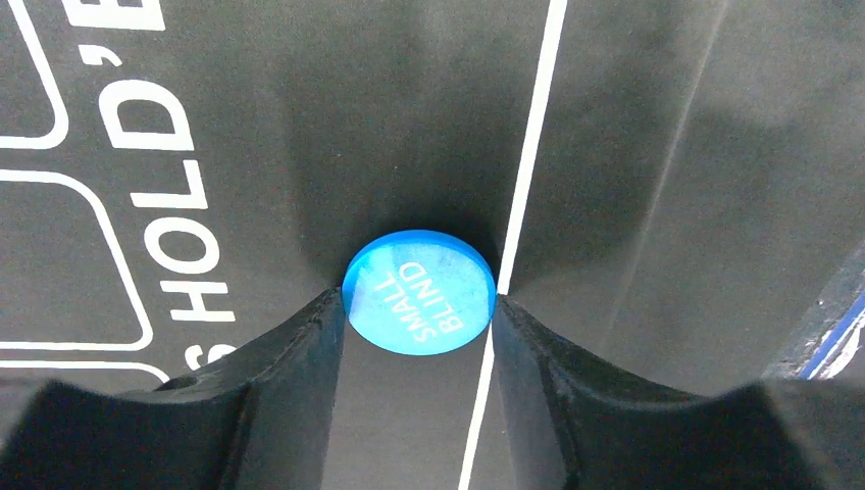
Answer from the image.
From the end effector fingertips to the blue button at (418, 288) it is 1.1 centimetres.
